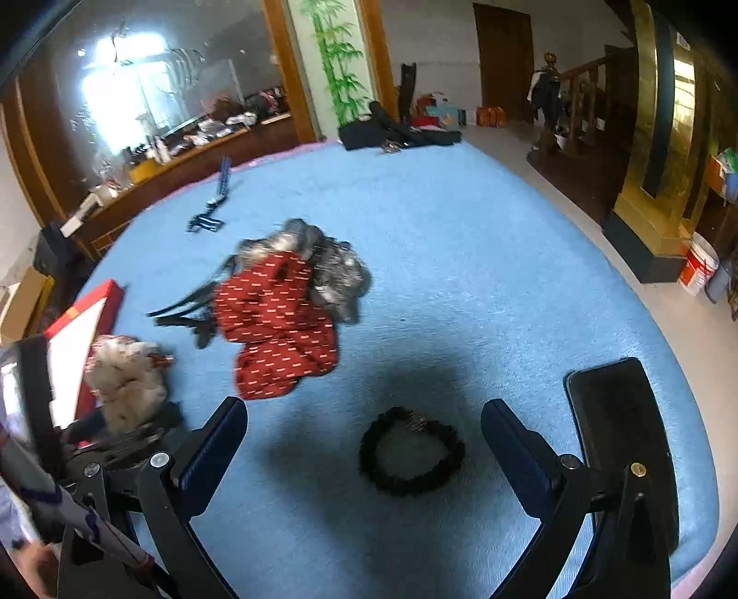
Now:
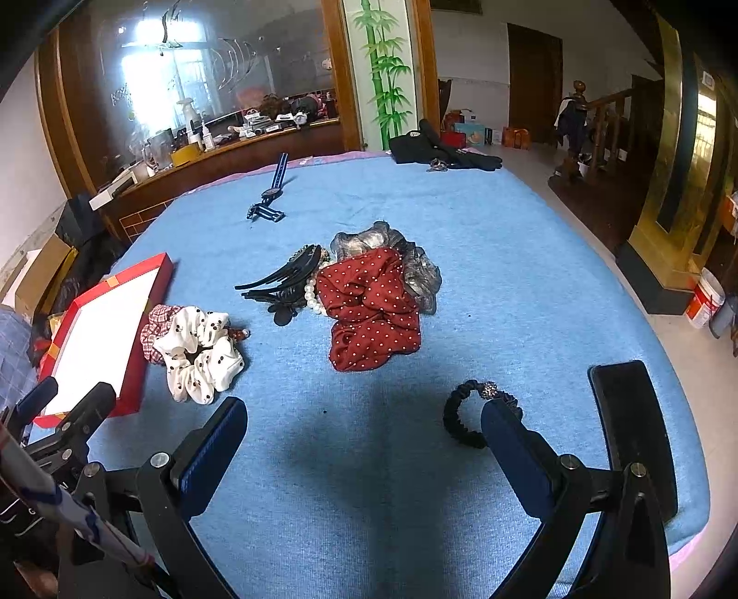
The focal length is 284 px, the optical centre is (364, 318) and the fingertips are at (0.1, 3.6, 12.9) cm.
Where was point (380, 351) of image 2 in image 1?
[282, 376]
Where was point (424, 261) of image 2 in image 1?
[349, 258]
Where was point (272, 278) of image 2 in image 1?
[188, 299]
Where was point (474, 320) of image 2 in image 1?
[409, 324]
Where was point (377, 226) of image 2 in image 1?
[292, 225]
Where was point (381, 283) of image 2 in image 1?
[276, 297]
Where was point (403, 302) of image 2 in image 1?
[299, 318]
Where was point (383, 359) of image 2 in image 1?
[289, 384]
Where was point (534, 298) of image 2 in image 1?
[493, 289]
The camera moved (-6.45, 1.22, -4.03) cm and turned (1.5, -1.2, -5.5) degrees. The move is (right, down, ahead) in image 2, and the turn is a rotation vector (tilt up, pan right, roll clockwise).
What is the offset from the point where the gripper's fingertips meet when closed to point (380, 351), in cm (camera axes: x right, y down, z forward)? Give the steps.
Match in image 1: (282, 376)
Lens distortion: small
With the camera's turn undone = (282, 376) rotated by (-1.5, 1.2, 5.5) degrees = (282, 376)
Parallax in x = 282 - 380 = -98 px
Pixels from centre = 282 - 364 = -82 px
Depth = (focal length × move right - pixels from centre × move ahead) / parallax = (284 × (-6.45) - (-82) × (-4.03)) / (-98) = (-1831.8 - 330.46) / (-98) = -2162.26 / (-98) = 22.1 cm
Right of the camera = (x - centre x) × depth / focal length = (380 - 364) × 22.1 / 284 = 1.2 cm
Down from the camera = (y - centre y) × depth / focal length = (351 - 318) × 22.1 / 284 = 2.6 cm
From the fingertips = (right, down, depth) - fingertips = (1.2, 2.6, 22.1) - (0.1, 3.6, 12.9) = (1.1, -1.0, 9.2) cm
If I closed now, would that point be between the fingertips? no
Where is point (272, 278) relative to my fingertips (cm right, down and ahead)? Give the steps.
Match in image 1: (188, 299)
Lens distortion: too large to triangulate
Estimated depth ≈ 28.3 cm
Right of the camera ≈ -9.5 cm
Down from the camera ≈ -4.2 cm
From the fingertips = (right, down, depth) - fingertips = (-9.5, -4.2, 28.3) - (0.1, 3.6, 12.9) = (-9.6, -7.8, 15.4) cm
If I closed now, would that point be between the fingertips? no
